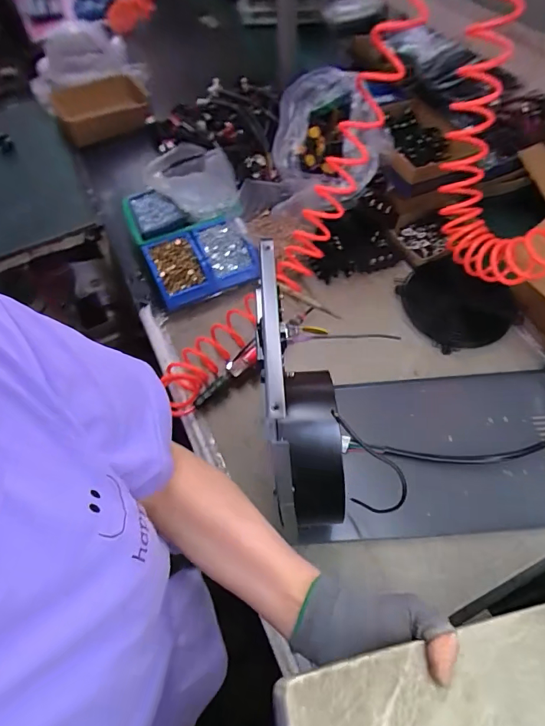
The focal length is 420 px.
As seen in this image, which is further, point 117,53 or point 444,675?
point 117,53

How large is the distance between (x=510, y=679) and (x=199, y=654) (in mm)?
309

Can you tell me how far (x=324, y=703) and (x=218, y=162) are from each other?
0.954 m

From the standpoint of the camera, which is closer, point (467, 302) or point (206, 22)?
point (467, 302)

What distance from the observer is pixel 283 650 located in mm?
566

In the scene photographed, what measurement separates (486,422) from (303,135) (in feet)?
2.423

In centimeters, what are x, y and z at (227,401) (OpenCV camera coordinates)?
(-8.5, 7.1, 79.6)

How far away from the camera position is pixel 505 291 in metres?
0.802

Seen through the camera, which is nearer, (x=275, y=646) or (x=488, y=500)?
(x=275, y=646)

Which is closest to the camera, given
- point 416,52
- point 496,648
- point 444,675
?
point 444,675

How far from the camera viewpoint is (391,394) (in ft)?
2.461

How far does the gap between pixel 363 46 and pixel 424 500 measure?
1.314 meters

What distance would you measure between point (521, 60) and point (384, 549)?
73.2 centimetres

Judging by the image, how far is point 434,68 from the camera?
1.107 metres

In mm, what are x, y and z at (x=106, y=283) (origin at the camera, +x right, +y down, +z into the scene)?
(-513, -245, 1313)

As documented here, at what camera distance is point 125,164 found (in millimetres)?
1162

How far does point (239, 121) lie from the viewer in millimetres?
1042

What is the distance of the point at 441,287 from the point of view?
33.41 inches

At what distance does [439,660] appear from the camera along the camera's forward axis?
27.9cm

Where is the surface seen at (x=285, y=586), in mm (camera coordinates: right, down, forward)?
(10, 183, 349)

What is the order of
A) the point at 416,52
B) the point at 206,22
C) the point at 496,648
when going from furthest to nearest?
the point at 206,22, the point at 416,52, the point at 496,648

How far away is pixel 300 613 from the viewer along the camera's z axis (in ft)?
1.103

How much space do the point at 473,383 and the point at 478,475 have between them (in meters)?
0.166
